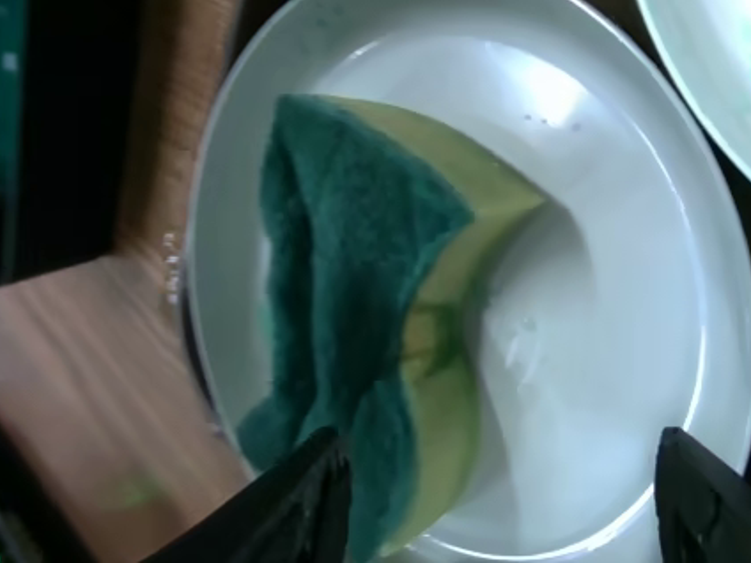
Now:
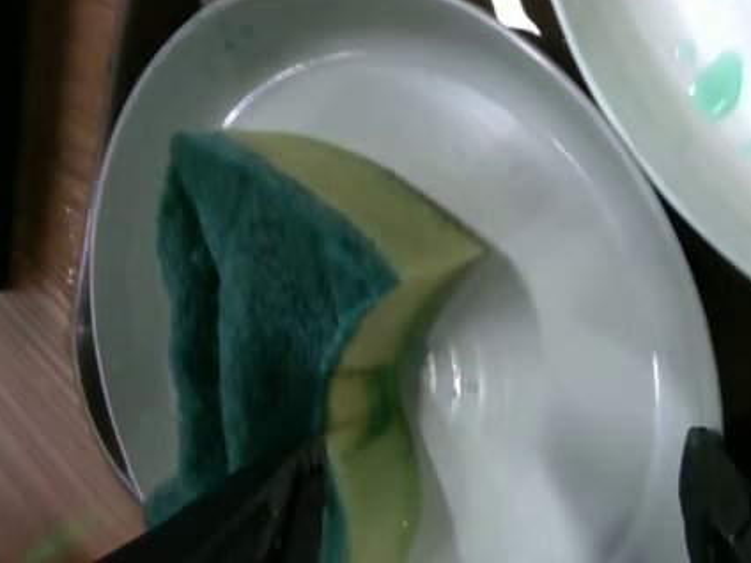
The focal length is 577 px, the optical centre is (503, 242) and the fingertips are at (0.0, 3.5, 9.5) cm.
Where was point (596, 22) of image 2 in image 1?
[668, 0]
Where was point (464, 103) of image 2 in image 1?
[533, 72]
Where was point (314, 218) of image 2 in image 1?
[402, 162]
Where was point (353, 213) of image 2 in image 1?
[434, 161]
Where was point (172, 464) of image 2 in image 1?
[265, 388]
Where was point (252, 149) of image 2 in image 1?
[345, 108]
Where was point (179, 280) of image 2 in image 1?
[278, 224]
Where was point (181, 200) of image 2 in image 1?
[282, 155]
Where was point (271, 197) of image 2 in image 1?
[365, 145]
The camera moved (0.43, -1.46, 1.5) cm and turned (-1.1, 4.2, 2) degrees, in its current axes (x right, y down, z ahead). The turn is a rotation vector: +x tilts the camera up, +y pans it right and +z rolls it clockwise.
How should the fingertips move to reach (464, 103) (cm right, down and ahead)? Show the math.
Same point in image 1: (533, 72)
Lens distortion: small
Without the rotation = (533, 72) rotated by (1.1, -4.2, -2) degrees = (485, 60)
Disparity in y = 60 - 103 = -43 px
Pixels from centre = 60 - 242 = -182 px
Depth = (focal length · move down - pixels from centre · move ahead) / disparity = (577 · (-1.46) - (-182) · 1.5) / (-43) = (-842.42 - (-273)) / (-43) = -569.42 / (-43) = 13.2 cm
Right of the camera = (x - centre x) · depth / focal length = (464 - 503) · 13.2 / 577 = -0.9 cm
Down from the camera = (y - centre y) · depth / focal length = (103 - 242) · 13.2 / 577 = -3.2 cm
Offset = (right, down, depth) - fingertips = (-0.9, -3.2, 13.2) - (0.0, 3.5, 9.5) = (-0.9, -6.7, 3.7) cm
Between the fingers? no
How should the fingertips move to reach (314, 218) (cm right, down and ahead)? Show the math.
Same point in image 1: (402, 162)
Lens distortion: small
Without the rotation = (402, 162) rotated by (1.1, -4.2, -2) degrees = (354, 154)
Disparity in y = 154 - 218 = -64 px
Pixels from centre = 154 - 242 = -88 px
Depth = (focal length · move down - pixels from centre · move ahead) / disparity = (577 · (-1.46) - (-88) · 1.5) / (-64) = (-842.42 - (-132)) / (-64) = -710.42 / (-64) = 11.1 cm
Right of the camera = (x - centre x) · depth / focal length = (314 - 503) · 11.1 / 577 = -3.6 cm
Down from the camera = (y - centre y) · depth / focal length = (218 - 242) · 11.1 / 577 = -0.5 cm
Offset = (right, down, depth) - fingertips = (-3.6, -0.5, 11.1) - (0.0, 3.5, 9.5) = (-3.6, -4.0, 1.6) cm
Between the fingers? no
